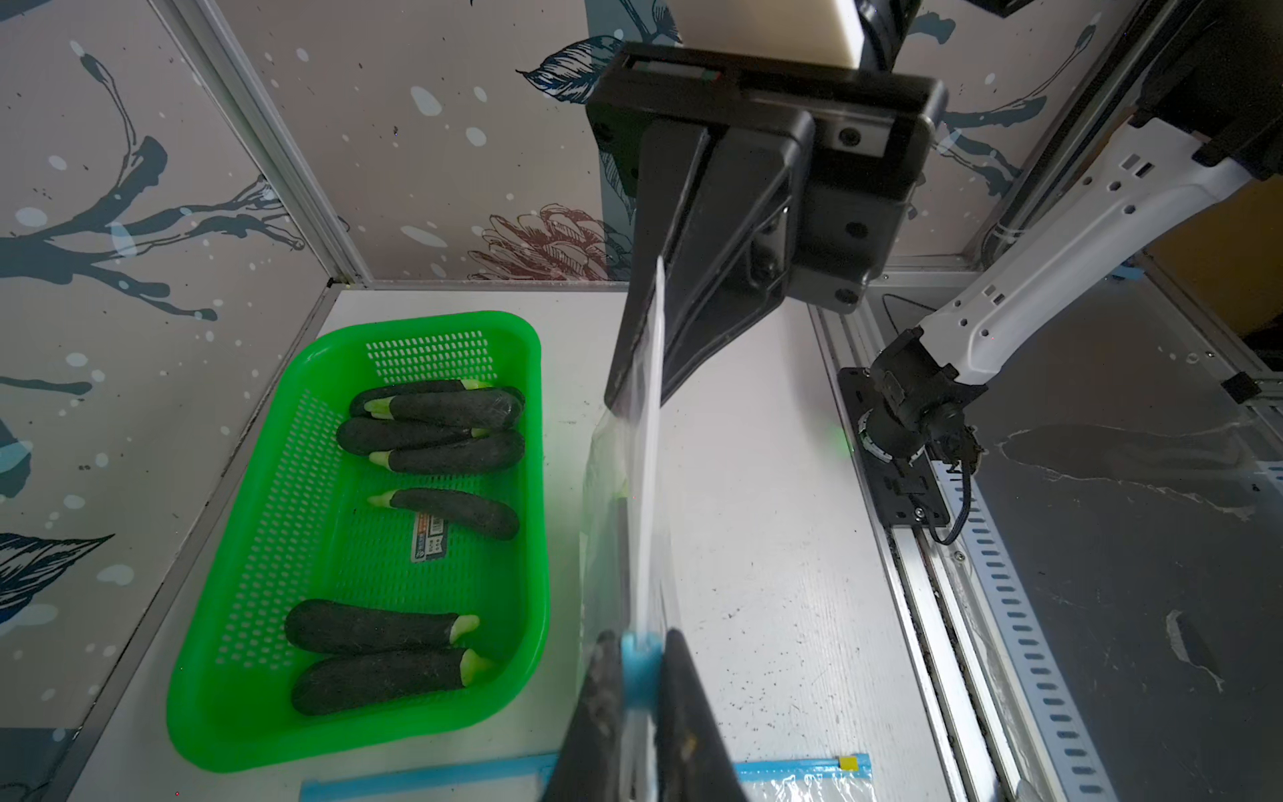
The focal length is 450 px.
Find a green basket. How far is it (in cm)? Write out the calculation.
Position in the image: (309, 544)
Edges: (346, 328), (361, 746)
Apparent size = √((361 - 346)² + (746 - 328)²) = 418 px
True size ≈ 37.9 cm
Distance from the camera = focal length · true size / apparent size = 450 · 37.9 / 418 = 40.8 cm
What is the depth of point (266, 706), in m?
0.348
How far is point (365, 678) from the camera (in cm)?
36.7
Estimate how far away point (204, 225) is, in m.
0.517
